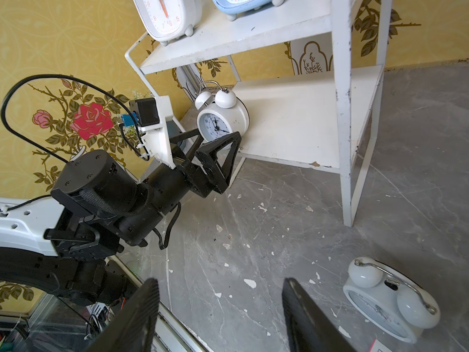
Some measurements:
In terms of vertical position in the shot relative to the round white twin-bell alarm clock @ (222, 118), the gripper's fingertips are further down.
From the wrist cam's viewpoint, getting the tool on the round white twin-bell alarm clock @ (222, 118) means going up.
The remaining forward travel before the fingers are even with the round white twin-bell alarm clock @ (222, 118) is 0.26 m.
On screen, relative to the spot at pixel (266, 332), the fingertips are higher.
